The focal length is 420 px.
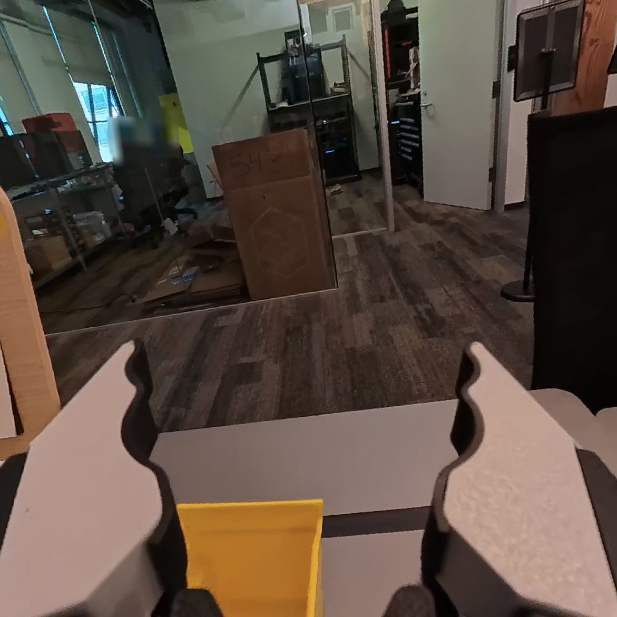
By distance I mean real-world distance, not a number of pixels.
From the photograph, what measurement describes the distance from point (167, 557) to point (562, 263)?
0.660 m

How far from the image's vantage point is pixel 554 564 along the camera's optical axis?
59 mm

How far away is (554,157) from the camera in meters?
0.587

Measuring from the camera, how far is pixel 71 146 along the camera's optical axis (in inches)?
191.51

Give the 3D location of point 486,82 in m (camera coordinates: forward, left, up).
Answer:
(3.676, -1.429, 1.757)

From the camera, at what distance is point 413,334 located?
6.989 feet

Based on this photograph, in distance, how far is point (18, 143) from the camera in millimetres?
4026

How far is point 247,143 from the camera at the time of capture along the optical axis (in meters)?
2.522

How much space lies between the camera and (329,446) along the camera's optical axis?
46.5 cm

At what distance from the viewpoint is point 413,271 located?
115.69 inches

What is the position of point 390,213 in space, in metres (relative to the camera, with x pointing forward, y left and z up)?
(3.896, -0.730, 0.797)

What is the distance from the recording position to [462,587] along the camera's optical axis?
63mm

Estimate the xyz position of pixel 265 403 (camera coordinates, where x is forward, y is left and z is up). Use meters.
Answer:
(1.792, 0.180, -0.423)
